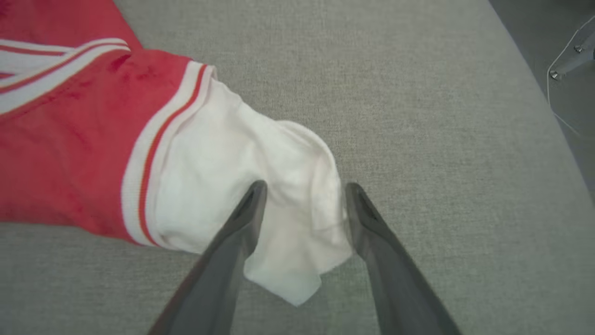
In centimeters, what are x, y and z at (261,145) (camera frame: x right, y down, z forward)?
(-1.7, -1.1, 11.4)

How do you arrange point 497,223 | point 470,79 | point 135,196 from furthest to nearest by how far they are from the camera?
point 470,79, point 497,223, point 135,196

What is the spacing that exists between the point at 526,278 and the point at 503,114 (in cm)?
10.4

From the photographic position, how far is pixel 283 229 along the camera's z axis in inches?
4.46

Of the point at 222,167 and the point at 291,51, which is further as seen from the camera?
the point at 291,51

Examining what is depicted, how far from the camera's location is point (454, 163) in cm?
13.7

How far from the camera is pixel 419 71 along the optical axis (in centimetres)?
16.5

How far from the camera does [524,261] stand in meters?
0.125

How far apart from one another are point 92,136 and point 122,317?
89 mm

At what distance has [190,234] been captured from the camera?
10.3 cm

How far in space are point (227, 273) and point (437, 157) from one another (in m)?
0.132

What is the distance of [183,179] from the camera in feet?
0.352

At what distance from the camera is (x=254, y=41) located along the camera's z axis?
0.165 m

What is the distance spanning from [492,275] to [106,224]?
0.658 ft

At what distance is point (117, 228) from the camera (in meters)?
0.104

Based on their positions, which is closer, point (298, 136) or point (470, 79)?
point (298, 136)

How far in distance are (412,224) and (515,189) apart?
7.4cm

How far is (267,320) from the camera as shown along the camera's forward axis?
109 mm

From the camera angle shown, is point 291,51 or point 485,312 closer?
point 485,312

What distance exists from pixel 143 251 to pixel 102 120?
7.0cm

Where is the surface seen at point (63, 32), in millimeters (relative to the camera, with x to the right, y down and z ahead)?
(-156, -90, 143)

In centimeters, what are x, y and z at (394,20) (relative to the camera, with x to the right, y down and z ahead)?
(8.1, -12.1, 18.5)

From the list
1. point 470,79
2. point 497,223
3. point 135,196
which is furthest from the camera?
point 470,79
